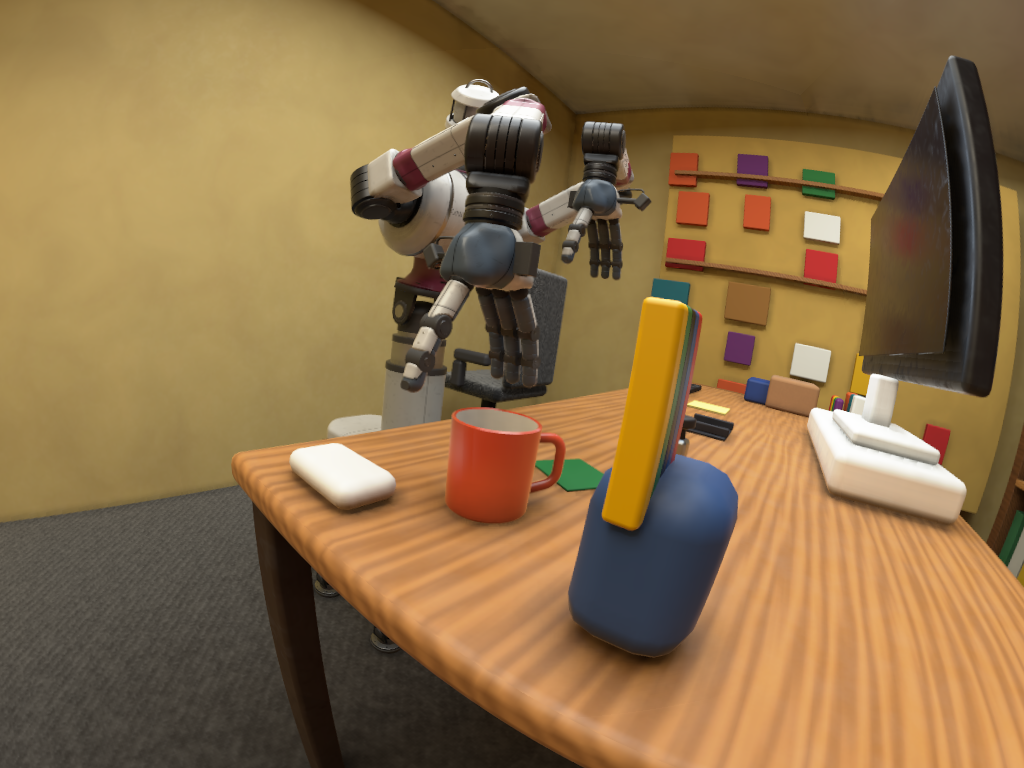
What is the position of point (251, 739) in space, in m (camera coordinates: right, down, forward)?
(-0.574, 0.783, 0.582)

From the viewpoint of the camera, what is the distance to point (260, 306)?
1666 mm

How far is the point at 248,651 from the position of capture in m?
0.839

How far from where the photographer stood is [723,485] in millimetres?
222

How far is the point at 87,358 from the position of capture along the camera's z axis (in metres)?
1.056

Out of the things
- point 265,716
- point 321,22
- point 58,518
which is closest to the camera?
point 265,716

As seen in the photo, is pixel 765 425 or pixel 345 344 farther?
pixel 345 344

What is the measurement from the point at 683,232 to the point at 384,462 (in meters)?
2.778

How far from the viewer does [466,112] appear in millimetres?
840

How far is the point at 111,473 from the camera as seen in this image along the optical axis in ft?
3.893

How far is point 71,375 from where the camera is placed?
1.005 meters

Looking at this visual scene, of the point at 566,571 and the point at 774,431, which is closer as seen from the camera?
the point at 566,571

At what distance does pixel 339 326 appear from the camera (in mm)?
2041

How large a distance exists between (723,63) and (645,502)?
3.098 m

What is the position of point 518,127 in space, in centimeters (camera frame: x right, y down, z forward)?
(0.6, -24.4, 35.7)

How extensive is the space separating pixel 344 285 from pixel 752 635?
2.150 metres

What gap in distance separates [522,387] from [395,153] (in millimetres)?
1565

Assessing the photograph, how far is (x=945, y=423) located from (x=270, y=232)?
386.8cm

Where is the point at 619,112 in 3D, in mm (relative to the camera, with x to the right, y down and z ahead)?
(920, -2323, 3071)

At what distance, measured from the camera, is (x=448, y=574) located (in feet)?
1.006

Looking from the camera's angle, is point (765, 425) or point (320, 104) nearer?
point (765, 425)

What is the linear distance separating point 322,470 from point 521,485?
0.644ft

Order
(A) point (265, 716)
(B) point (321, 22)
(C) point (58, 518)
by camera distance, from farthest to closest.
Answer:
(B) point (321, 22) > (C) point (58, 518) > (A) point (265, 716)
